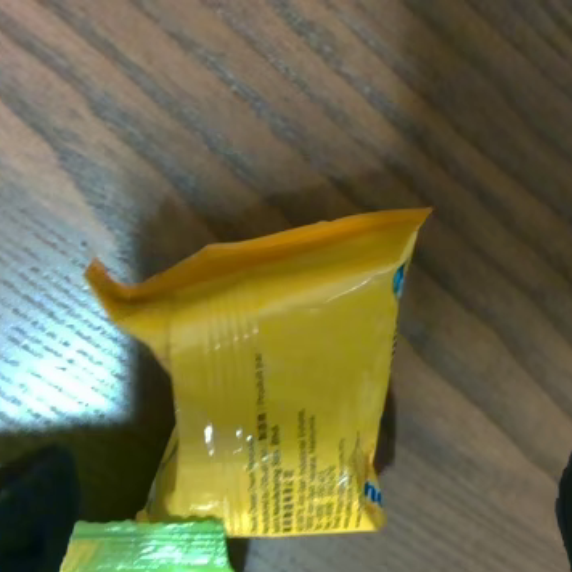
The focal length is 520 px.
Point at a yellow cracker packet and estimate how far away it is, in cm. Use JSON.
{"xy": [262, 320], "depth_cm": 8.8}
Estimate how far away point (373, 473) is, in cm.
10.7
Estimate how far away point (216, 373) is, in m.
0.087
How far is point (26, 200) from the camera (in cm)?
11.5
